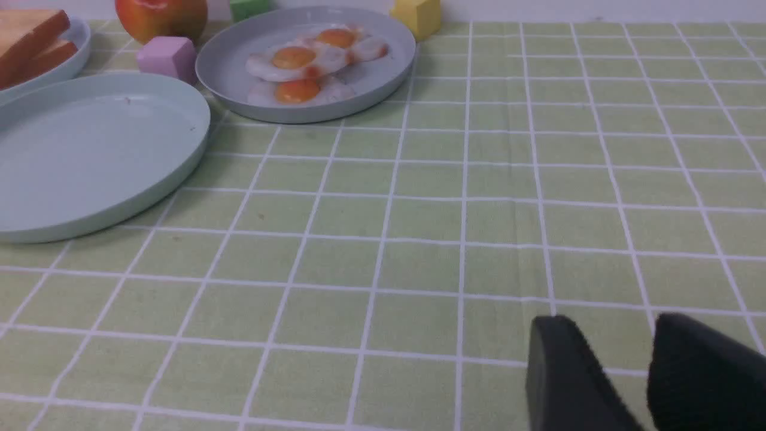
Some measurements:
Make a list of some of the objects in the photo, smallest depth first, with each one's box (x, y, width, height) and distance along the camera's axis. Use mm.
1. white plate: [0, 73, 210, 169]; 399 mm
2. purple block: [136, 37, 61, 48]; 444 mm
3. fried egg: [247, 76, 108, 31]; 446 mm
4. fried egg: [246, 39, 106, 43]; 458 mm
5. bread slice: [0, 10, 70, 79]; 475 mm
6. gray plate: [196, 7, 220, 116]; 480 mm
7. fried egg: [308, 25, 80, 37]; 497 mm
8. bread slice: [8, 40, 70, 46]; 502 mm
9. gray plate: [0, 17, 91, 87]; 541 mm

